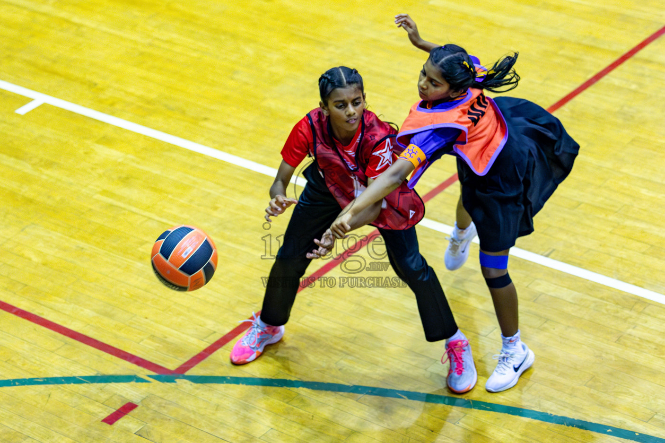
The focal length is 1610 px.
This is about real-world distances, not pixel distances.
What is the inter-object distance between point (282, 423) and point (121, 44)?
8.07 metres

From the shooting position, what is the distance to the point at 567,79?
14.2 m

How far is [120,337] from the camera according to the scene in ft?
30.4

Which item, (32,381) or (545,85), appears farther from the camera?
(545,85)

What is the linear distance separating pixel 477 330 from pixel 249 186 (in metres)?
3.00

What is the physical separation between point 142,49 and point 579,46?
416 centimetres

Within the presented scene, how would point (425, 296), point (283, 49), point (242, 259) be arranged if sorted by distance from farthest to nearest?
1. point (283, 49)
2. point (242, 259)
3. point (425, 296)

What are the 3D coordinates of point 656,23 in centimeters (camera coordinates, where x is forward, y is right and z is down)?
(1586, 320, -196)

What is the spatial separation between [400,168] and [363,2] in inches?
389

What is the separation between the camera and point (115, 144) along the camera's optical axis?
1277 cm

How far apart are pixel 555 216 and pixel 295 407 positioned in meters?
3.33

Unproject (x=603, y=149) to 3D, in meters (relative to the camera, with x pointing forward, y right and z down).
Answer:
(12.43, 2.10, -0.56)

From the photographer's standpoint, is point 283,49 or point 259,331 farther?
point 283,49

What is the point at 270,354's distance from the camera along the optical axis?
9089 millimetres

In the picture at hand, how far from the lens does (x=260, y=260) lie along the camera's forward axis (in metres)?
10.5

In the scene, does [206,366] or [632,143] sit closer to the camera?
[206,366]

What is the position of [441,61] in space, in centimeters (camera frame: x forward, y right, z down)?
(725, 49, -72)

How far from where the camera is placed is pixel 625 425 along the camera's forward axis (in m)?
8.10

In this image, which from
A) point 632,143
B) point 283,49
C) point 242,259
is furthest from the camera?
point 283,49

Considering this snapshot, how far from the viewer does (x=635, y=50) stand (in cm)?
1499

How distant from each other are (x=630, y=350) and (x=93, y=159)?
5.08 m

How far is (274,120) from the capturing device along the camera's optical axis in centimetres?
1331

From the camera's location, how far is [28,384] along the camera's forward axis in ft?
28.4
